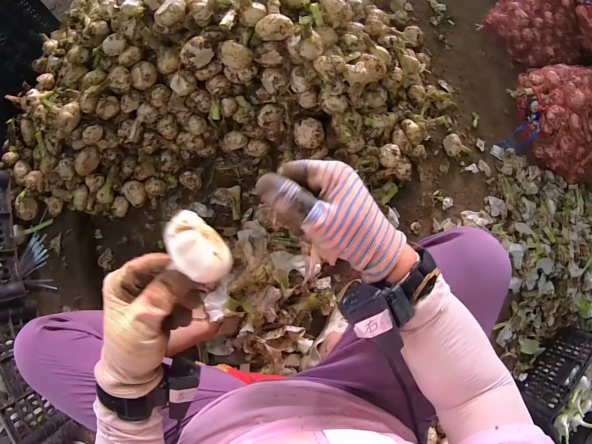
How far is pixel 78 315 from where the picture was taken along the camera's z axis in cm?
32.5

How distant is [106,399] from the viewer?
0.622ft

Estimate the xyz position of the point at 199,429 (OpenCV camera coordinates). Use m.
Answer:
(-0.107, 0.232, 0.270)

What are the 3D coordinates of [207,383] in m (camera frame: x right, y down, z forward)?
(-0.126, 0.229, 0.375)

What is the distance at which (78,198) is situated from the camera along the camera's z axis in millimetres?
516

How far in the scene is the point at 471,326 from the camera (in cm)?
24.4

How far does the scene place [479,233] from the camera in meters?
0.293

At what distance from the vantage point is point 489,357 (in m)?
0.234

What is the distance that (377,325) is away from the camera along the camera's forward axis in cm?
21.9

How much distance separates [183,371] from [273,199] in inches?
6.84

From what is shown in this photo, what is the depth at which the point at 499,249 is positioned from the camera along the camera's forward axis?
28.5 cm

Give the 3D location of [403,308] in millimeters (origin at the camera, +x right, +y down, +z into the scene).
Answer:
(87, 67, 225)

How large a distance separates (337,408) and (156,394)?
0.182 m

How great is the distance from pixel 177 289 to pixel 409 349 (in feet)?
0.688

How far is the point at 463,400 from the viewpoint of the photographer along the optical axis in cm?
21.8

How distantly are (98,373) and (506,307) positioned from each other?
0.901m

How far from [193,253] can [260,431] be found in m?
0.190

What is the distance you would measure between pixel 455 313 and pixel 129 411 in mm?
306
